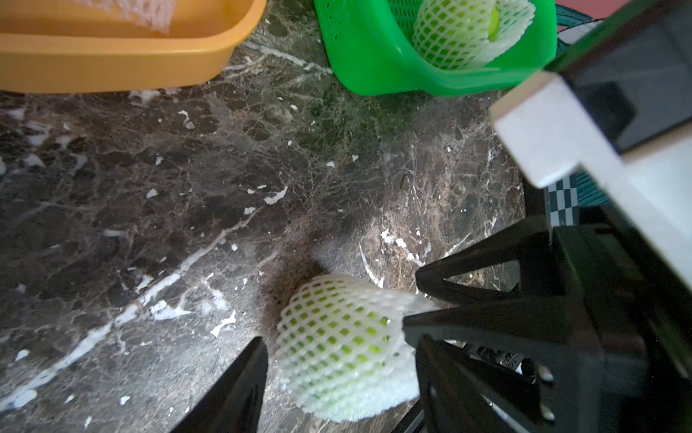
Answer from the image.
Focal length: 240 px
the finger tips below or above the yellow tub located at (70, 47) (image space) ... below
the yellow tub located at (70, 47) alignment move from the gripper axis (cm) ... left by 9.9; up by 9.8
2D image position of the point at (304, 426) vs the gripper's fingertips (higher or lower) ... lower
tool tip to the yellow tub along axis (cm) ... 4.2
